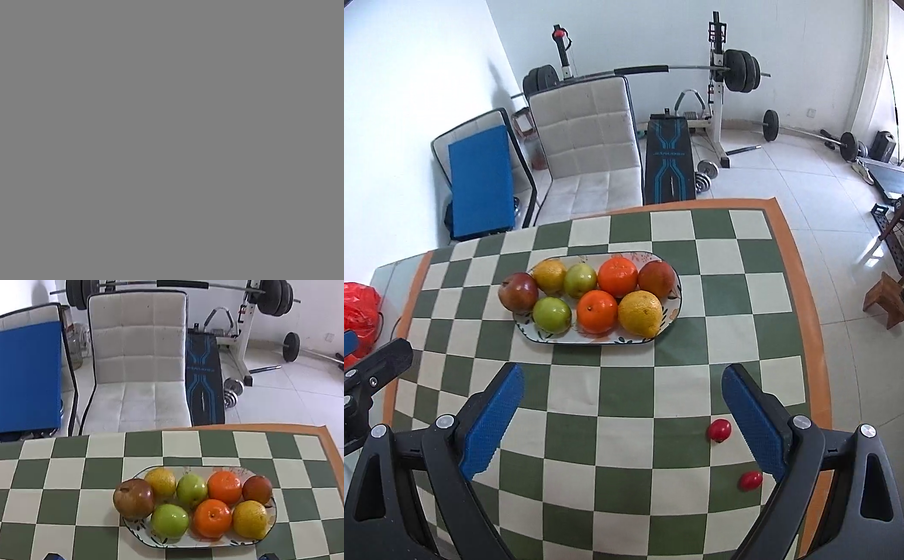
1. As seen in the photo, which lies farther from the camera: the white chair at (139, 360) or point (76, 301)?
Point (76, 301)
2. Between point (306, 374) and the oval white plate at (201, 543), which is at greater depth?
Point (306, 374)
3. When you look at this picture and think about how far things are from the camera, which would you say is nearer, point (1, 523) or point (146, 319)?
Point (1, 523)
4. Is point (92, 326) more in the foreground than point (200, 300)?
Yes
5. distance camera point (156, 522)
Approx. 15.4 inches
6. The oval white plate at (201, 543) from point (200, 300), distance?
Approx. 80.3 inches
